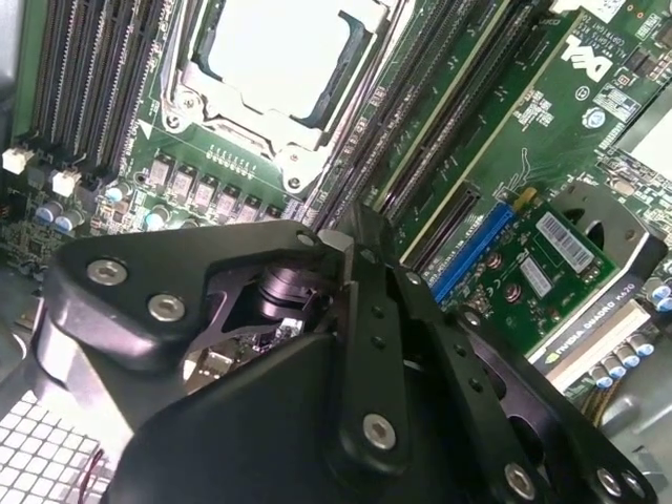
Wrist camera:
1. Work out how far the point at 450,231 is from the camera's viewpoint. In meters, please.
It's roughly 0.189m from the lens.
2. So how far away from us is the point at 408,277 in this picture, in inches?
Looks like 5.2in.
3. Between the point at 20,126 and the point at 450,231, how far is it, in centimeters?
The distance is about 19.1cm.
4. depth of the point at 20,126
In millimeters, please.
It's roughly 173mm from the lens.
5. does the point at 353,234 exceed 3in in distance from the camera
Yes.
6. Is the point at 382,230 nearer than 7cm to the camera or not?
No.
